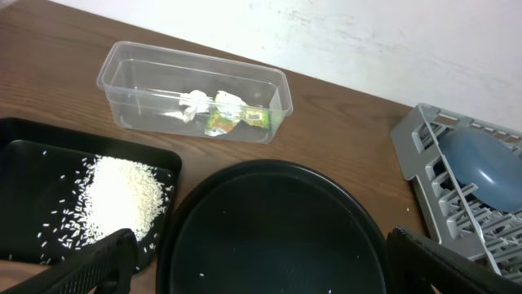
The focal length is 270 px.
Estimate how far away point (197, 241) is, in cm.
38.1
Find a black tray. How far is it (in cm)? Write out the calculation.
Location: (272, 233)
Edges: (170, 227), (377, 227)
Apparent size = 377 − 170 = 207 px
Real size ≈ 34.6 cm
Distance = focal length × real size ÷ apparent size = 270 × 34.6 ÷ 207 = 45.1 cm
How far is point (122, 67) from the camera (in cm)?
47.9
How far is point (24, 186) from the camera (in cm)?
36.5
